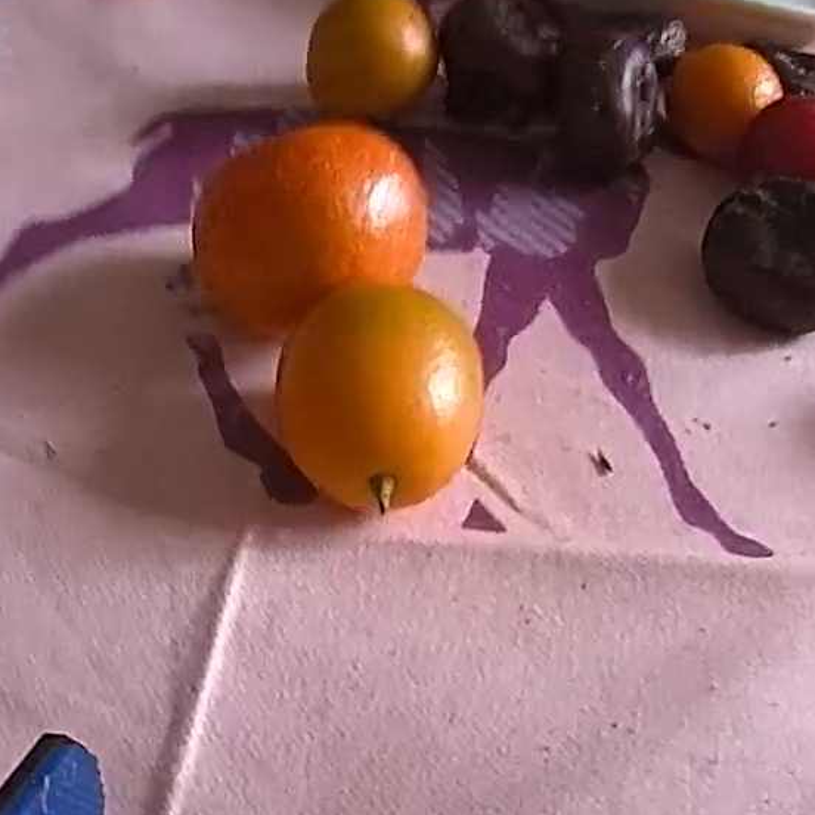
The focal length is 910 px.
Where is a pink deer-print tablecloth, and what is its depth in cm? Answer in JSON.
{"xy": [486, 777], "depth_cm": 13.0}
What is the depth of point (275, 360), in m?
0.18
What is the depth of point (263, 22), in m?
0.27
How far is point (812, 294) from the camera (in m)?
0.20
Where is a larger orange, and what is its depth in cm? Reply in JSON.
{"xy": [312, 226], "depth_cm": 15.3}
